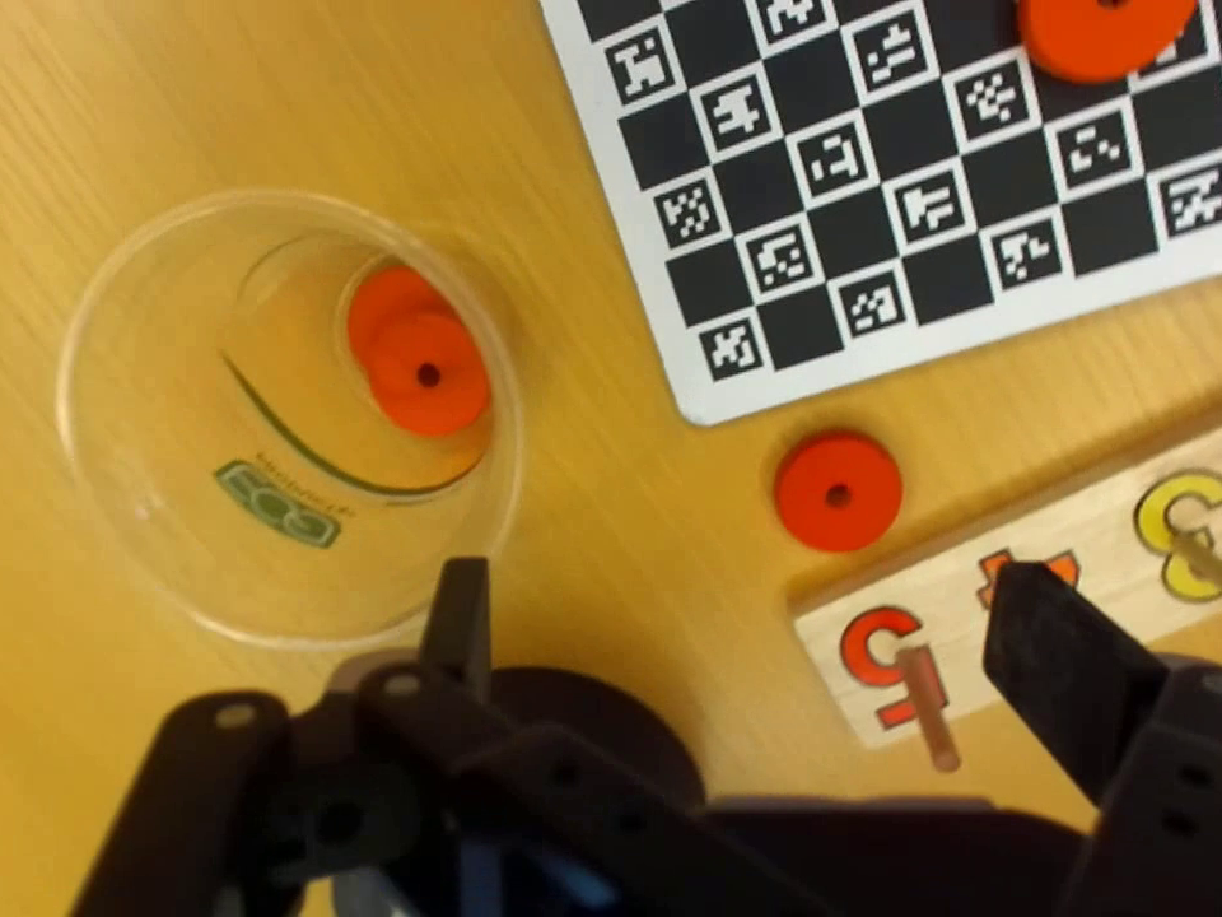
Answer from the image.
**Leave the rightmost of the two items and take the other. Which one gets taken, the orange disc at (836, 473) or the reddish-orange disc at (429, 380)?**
the reddish-orange disc

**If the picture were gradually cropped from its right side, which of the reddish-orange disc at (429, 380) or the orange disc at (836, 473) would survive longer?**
the reddish-orange disc

